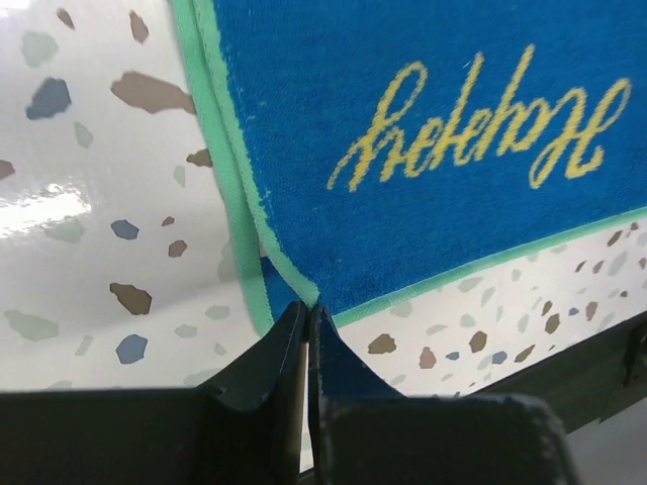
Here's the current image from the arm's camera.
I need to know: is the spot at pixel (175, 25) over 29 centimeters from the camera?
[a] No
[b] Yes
[a]
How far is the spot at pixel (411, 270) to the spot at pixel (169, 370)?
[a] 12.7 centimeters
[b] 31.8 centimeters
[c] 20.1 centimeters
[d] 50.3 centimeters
[a]
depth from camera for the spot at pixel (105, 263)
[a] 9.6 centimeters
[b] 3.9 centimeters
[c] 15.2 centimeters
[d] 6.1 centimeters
[c]
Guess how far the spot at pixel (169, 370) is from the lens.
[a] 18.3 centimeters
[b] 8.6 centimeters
[a]
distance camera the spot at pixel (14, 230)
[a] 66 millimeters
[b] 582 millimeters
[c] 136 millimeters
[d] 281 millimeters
[c]
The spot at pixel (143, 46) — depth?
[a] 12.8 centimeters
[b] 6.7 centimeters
[a]
